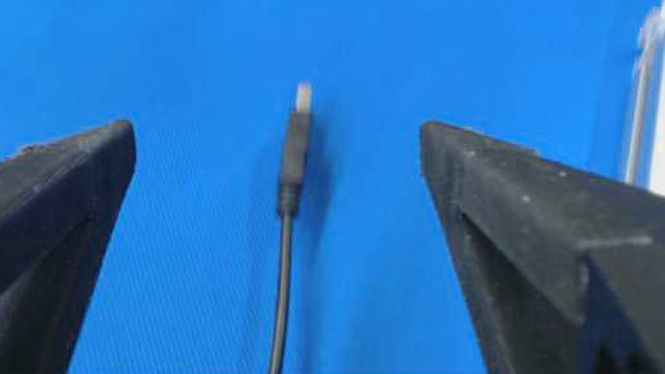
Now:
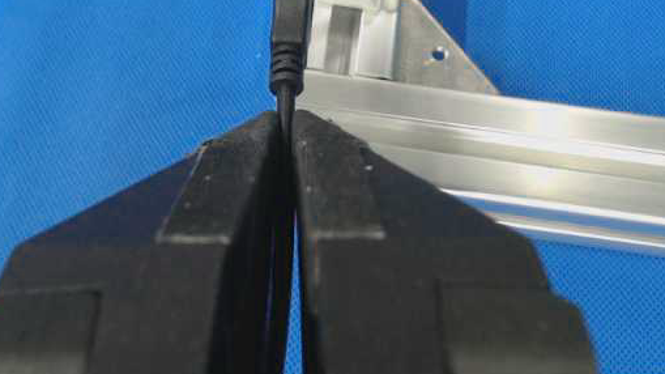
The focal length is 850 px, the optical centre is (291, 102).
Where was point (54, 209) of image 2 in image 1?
out of view
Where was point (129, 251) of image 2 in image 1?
on the gripper
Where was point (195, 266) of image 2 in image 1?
on the gripper
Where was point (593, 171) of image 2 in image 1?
out of view
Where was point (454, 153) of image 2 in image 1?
out of view
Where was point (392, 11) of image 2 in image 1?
out of view
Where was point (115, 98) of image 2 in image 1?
out of view
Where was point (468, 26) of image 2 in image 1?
out of view
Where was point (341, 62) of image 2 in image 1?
out of view
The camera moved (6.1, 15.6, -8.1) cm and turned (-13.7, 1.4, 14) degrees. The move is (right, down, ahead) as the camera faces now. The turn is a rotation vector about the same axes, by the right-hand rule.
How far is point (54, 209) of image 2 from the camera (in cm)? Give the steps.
Same point in image 1: out of view, so can't triangulate
Estimated depth ≈ 24.2 cm
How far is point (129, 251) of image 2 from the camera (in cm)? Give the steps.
Same point in image 1: it moves with the camera, so can't triangulate
Estimated depth ≈ 8.0 cm
